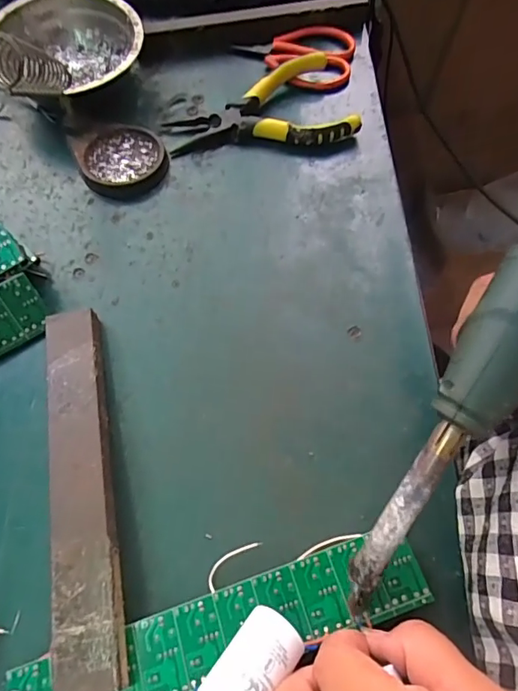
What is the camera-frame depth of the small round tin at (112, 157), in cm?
37.8
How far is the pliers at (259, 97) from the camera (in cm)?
39.2
